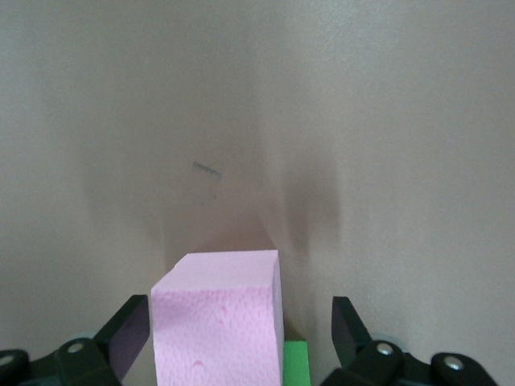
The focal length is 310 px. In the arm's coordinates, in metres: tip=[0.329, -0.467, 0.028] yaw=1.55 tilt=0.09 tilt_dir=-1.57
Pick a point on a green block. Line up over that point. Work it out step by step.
Green block: at (295, 366)
Spot straight below the gripper: (240, 314)
Error right in the image ≈ 0.029 m
Error up in the image ≈ -0.041 m
Image right, in the arm's axes = (cos(yaw), sin(yaw)) = (cos(1.55), sin(1.55)) = (0.021, 1.000)
Image up, in the arm's axes = (-sin(yaw), cos(yaw)) = (-1.000, 0.021)
Move = error right × image right + error up × image up = 0.029 × (0.021, 1.000) + (-0.041) × (-1.000, 0.021) = (0.042, 0.028) m
Target = tip + move = (0.329, -0.467) + (0.042, 0.028) = (0.371, -0.439) m
Distance to move = √(0.042² + 0.028²) = 0.050 m
Lined up before moving (within 0.02 m)? 0.050 ≥ 0.02, so no
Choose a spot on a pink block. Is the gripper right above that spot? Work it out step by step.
Pink block: at (217, 305)
Spot straight below the gripper: (240, 314)
Error right in the image ≈ -0.006 m
Error up in the image ≈ 0.015 m
Image right, in the arm's axes = (cos(yaw), sin(yaw)) = (cos(1.55), sin(1.55)) = (0.021, 1.000)
Image up, in the arm's axes = (-sin(yaw), cos(yaw)) = (-1.000, 0.021)
Move = error right × image right + error up × image up = -0.006 × (0.021, 1.000) + 0.015 × (-1.000, 0.021) = (-0.015, -0.006) m
Target = tip + move = (0.329, -0.467) + (-0.015, -0.006) = (0.314, -0.473) m
Distance to move = √((-0.015)² + (-0.006)²) = 0.016 m
Lined up (within 0.02 m)? 0.016 < 0.02, so yes
